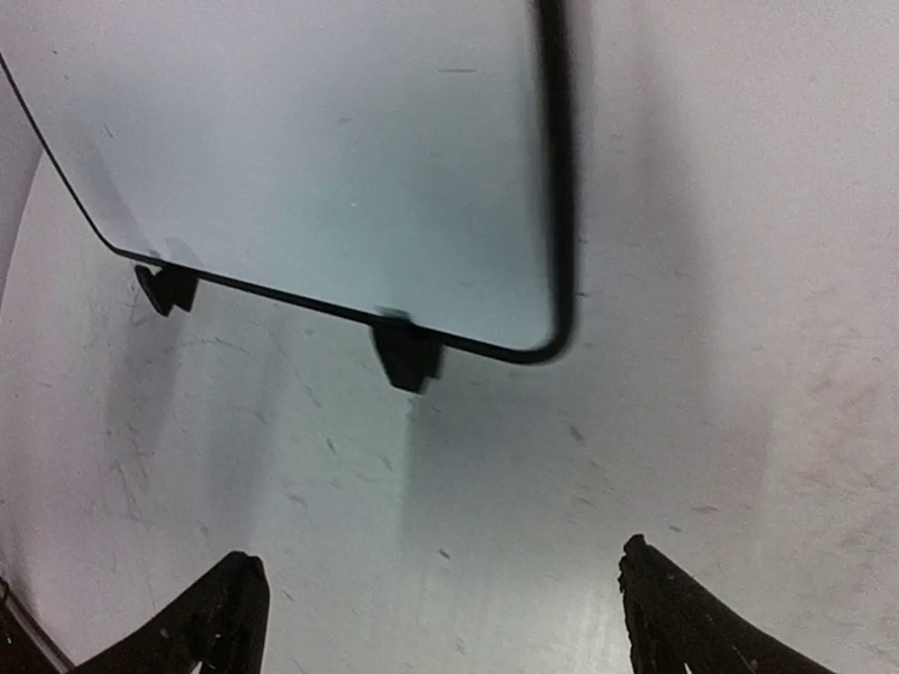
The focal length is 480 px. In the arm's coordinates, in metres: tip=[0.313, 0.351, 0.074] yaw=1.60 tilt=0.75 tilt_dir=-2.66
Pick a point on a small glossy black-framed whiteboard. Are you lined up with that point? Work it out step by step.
Small glossy black-framed whiteboard: at (357, 160)
Going straight down, the gripper lands at: (528, 518)
Gap right in the picture: about -0.021 m
Gap up in the picture: about 0.098 m
Picture right, in the arm's axes = (cos(yaw), sin(yaw)) = (cos(1.60), sin(1.60)) = (-0.029, 1.000)
Picture up, in the arm's axes = (-sin(yaw), cos(yaw)) = (-1.000, -0.029)
Move = gap right * picture right + gap up * picture up = -0.021 * (-0.029, 1.000) + 0.098 * (-1.000, -0.029) = (-0.097, -0.024) m
New position = tip + move = (0.313, 0.351) + (-0.097, -0.024) = (0.216, 0.327) m
Length of the move = sqrt((-0.097)^2 + (-0.024)^2) = 0.100 m
Lined up (within 0.02 m)? 0.100 >= 0.02, so no
